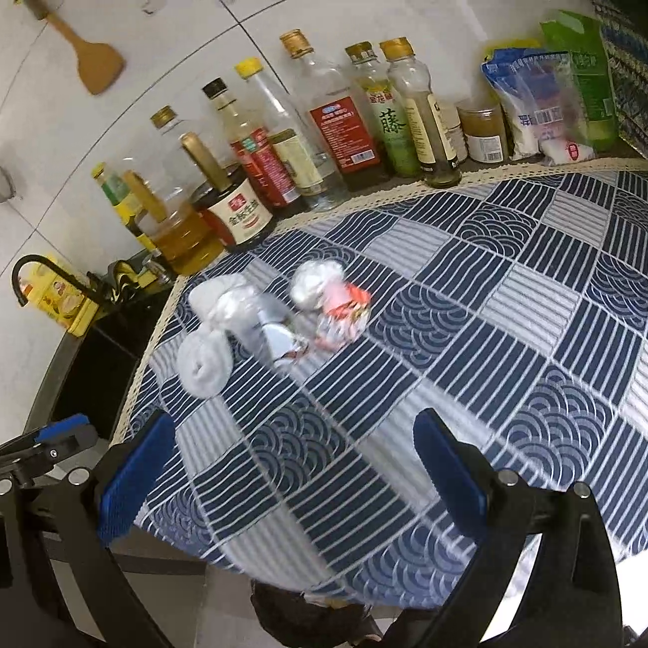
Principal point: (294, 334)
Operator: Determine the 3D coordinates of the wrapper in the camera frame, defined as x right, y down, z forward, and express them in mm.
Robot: (39, -14, 248)
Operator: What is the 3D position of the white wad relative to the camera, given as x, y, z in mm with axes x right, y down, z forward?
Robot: (-81, 27, 283)
